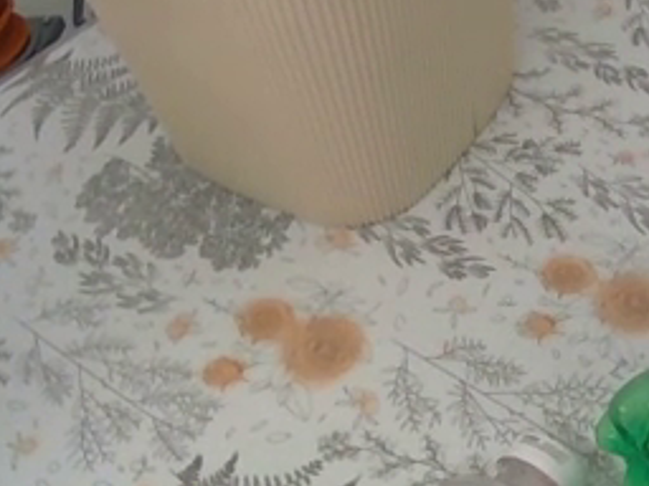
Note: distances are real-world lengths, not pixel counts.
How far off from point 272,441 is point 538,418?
0.454 ft

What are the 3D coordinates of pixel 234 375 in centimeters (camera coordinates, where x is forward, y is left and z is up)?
(56.6, 4.7, -7.3)

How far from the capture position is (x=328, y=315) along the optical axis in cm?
57.8

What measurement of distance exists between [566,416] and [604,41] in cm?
29.8

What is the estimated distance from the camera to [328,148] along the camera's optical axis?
0.558 metres

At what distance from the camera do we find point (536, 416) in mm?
505

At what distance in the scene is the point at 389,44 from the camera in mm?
517

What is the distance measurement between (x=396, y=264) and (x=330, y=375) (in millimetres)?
81

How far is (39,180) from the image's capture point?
70.4 cm

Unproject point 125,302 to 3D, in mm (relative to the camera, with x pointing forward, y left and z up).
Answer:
(618, 114, -35)

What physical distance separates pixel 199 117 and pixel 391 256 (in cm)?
13.8

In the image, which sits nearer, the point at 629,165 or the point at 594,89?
the point at 629,165

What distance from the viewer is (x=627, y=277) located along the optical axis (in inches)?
21.51

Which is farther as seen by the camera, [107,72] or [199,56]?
[107,72]

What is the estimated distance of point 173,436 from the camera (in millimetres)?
550

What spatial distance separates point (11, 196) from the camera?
0.701 m

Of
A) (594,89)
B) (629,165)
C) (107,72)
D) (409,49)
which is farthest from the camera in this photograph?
(107,72)

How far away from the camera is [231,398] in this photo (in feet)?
1.826

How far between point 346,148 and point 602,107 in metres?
0.188

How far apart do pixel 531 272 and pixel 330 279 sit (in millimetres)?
117

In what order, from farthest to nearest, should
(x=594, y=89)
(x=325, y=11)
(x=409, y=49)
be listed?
(x=594, y=89), (x=409, y=49), (x=325, y=11)

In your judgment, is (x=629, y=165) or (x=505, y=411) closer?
(x=505, y=411)

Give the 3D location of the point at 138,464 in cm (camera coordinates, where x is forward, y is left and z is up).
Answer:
(54.4, 9.4, -11.4)
